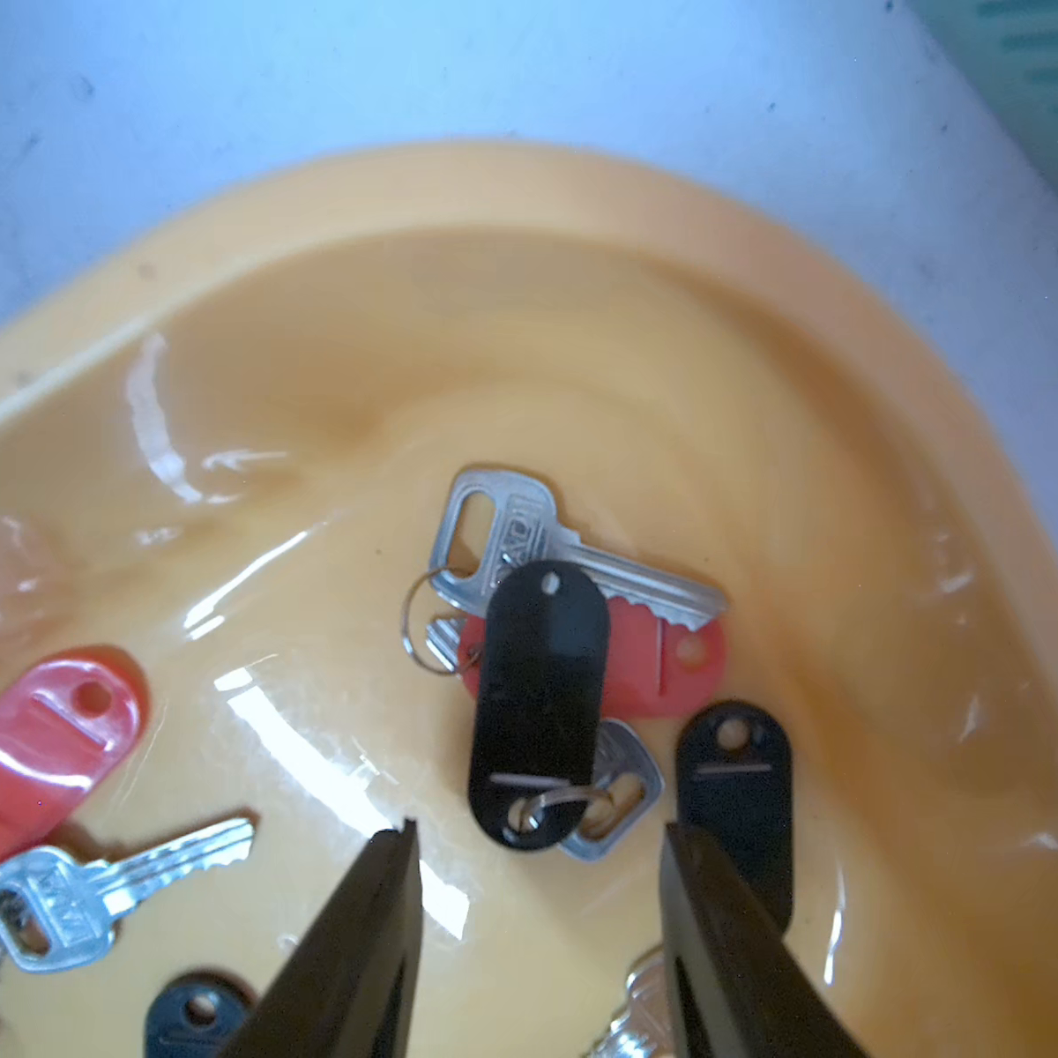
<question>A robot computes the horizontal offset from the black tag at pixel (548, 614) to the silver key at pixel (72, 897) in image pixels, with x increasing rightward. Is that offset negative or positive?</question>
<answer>Negative.</answer>
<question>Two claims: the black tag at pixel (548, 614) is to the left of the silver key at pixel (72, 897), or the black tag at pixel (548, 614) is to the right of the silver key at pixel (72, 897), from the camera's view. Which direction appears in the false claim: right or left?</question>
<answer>Left.</answer>
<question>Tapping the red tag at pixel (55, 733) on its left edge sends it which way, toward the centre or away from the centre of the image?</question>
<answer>Toward the centre.</answer>
